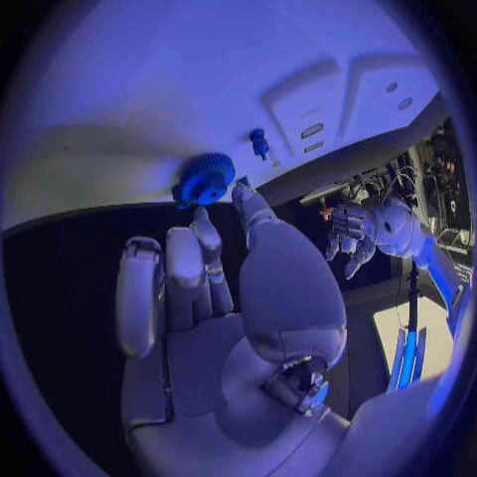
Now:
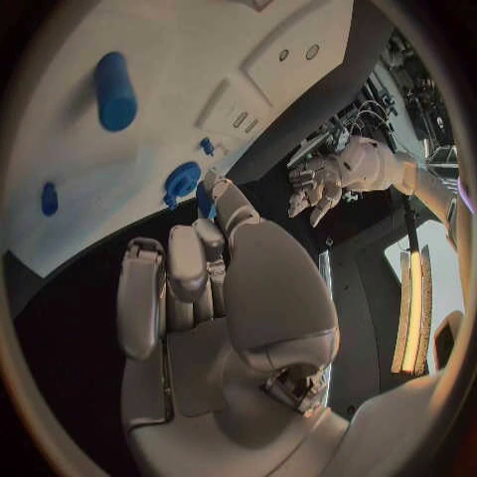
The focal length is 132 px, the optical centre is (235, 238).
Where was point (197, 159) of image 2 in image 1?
[236, 156]
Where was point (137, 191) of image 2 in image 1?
[134, 162]
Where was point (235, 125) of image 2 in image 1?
[302, 134]
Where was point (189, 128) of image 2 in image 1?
[251, 96]
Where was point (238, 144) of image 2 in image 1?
[283, 161]
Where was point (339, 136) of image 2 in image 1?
[358, 191]
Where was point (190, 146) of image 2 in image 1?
[236, 129]
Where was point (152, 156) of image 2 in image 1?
[175, 108]
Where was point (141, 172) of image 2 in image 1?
[148, 130]
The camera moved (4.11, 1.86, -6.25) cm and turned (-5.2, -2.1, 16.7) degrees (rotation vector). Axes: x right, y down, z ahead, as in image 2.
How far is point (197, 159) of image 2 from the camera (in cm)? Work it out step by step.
Same point in image 1: (236, 156)
Lens distortion: too large to triangulate
Estimated depth: about 18.4 cm
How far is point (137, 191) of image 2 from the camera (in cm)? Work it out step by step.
Same point in image 1: (134, 162)
Lens distortion: too large to triangulate
Estimated depth: about 14.0 cm
